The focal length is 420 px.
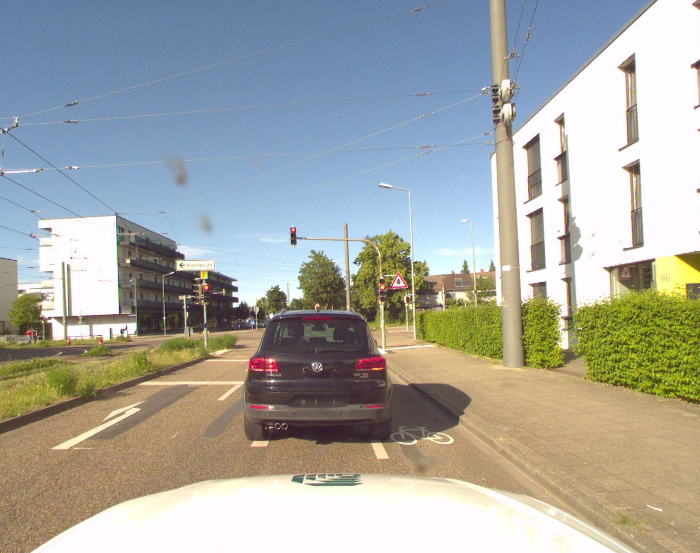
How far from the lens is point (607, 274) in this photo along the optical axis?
1361 cm

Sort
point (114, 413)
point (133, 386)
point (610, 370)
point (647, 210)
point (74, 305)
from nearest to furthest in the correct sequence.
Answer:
point (114, 413), point (610, 370), point (133, 386), point (647, 210), point (74, 305)

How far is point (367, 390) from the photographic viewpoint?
4800mm

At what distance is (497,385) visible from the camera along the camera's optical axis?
828 centimetres

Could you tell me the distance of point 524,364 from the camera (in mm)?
10953

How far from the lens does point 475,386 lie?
828 centimetres

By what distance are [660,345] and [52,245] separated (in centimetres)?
6613

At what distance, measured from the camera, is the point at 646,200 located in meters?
12.0

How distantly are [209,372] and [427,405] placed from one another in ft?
23.0

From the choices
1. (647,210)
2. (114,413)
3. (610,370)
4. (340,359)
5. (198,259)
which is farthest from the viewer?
(198,259)

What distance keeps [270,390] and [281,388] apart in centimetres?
13

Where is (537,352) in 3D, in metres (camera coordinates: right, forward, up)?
(4.60, 10.74, -1.90)

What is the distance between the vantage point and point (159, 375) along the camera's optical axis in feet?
36.2

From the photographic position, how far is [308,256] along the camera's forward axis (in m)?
70.5

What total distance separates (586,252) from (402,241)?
126 feet

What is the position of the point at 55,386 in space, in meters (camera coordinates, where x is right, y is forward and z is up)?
(-6.69, 8.89, -2.43)

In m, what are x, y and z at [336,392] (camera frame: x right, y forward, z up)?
(-0.18, 4.74, -1.31)

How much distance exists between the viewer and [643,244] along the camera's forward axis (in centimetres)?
1207

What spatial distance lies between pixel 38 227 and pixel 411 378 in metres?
63.7

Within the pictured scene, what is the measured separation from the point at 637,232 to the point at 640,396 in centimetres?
738

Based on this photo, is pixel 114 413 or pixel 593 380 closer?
pixel 114 413

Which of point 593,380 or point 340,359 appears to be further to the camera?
point 593,380

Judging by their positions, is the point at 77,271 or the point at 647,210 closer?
the point at 647,210
